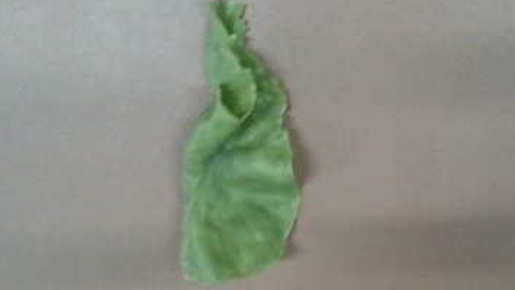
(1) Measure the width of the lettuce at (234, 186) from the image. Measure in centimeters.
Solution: About 5.4 centimeters
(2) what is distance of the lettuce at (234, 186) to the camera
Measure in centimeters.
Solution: About 30.9 centimeters
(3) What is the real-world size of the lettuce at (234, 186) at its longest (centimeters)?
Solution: About 14.0 centimeters
